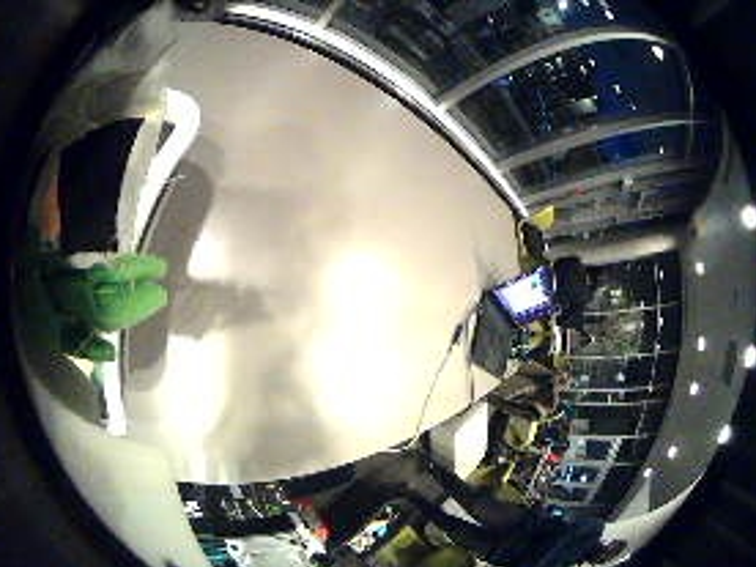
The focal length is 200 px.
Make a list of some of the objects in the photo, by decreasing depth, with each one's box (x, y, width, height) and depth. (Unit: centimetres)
- yellow chair: [526, 320, 27, 31], 302.4 cm
- yellow chair: [504, 416, 36, 36], 211.6 cm
- black office chair: [518, 222, 30, 41], 194.8 cm
- yellow chair: [529, 205, 27, 28], 190.1 cm

